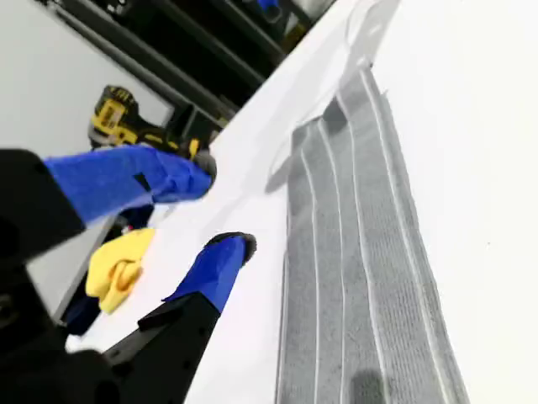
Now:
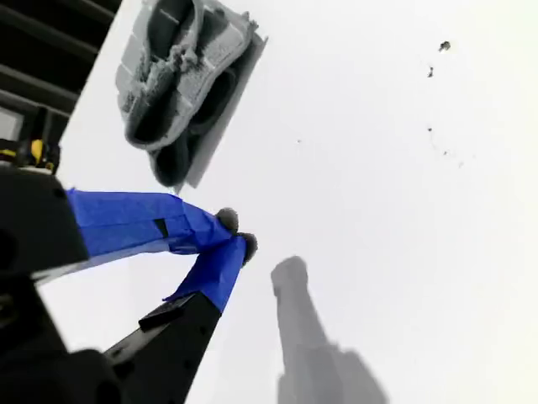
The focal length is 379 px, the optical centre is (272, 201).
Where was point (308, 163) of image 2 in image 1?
[505, 271]
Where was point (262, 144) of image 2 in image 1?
[452, 231]
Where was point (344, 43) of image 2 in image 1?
out of view
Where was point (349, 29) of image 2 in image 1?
out of view
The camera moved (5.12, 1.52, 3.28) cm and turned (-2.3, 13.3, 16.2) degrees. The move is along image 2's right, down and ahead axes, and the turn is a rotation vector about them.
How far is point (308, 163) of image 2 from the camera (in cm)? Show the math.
Same point in image 1: (505, 271)
Lens distortion: small
Without the rotation = (505, 271) rotated by (2.3, -13.3, -16.2) degrees = (404, 200)
Disparity in x = 404 - 308 = 96 px
Pixels from centre = 404 - 272 = 132 px
Depth = (focal length × move right - pixels from centre × move ahead) / disparity = (379 × 5.12 - 132 × 3.28) / 96 = (1940.48 - 432.96) / 96 = 1507.52 / 96 = 15.7 cm
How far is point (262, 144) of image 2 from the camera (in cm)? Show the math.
Same point in image 1: (452, 231)
Lens distortion: small
Without the rotation = (452, 231) rotated by (2.3, -13.3, -16.2) degrees = (353, 179)
Disparity in x = 353 - 262 = 91 px
Pixels from centre = 353 - 272 = 81 px
Depth = (focal length × move right - pixels from centre × move ahead) / disparity = (379 × 5.12 - 81 × 3.28) / 91 = (1940.48 - 265.68) / 91 = 1674.8 / 91 = 18.4 cm
